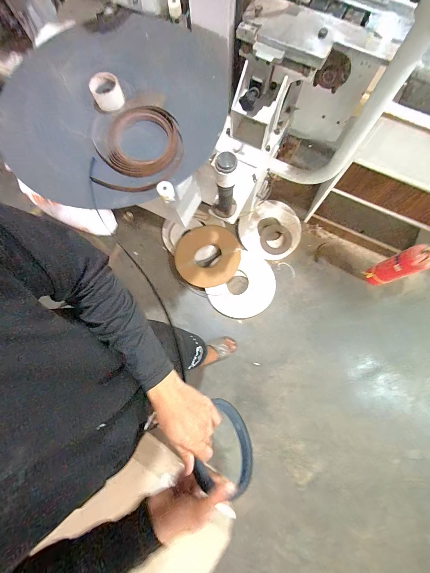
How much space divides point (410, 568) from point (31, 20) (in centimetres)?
326.9

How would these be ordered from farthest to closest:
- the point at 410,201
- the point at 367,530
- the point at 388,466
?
the point at 388,466 → the point at 367,530 → the point at 410,201

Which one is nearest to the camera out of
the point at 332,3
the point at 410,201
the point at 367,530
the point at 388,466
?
the point at 332,3

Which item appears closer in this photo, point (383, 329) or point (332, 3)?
point (332, 3)

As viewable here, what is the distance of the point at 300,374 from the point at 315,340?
0.23 m

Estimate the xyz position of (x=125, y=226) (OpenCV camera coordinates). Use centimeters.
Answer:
(-60.3, -40.2, 164.3)

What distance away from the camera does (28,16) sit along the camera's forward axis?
47.00 inches

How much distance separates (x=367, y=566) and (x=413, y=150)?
189.7 cm

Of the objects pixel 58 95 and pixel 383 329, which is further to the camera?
pixel 383 329

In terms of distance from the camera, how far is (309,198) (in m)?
1.56

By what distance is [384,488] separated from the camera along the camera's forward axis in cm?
137.9

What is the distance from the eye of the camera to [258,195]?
4.167ft

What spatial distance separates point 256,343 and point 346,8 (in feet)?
4.76

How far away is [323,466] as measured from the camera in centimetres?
132.3

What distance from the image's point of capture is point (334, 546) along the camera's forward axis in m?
1.27

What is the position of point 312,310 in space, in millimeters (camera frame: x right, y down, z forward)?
(615, 149, 1530)

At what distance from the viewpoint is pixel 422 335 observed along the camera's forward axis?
5.054 ft

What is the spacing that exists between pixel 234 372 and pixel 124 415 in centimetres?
115.2

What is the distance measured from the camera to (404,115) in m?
0.84

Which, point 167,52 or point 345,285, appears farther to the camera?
point 345,285

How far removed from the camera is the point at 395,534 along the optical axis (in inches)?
49.78

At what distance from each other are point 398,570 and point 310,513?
0.42 meters

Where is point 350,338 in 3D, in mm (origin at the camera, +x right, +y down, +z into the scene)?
(840, 320, 1507)
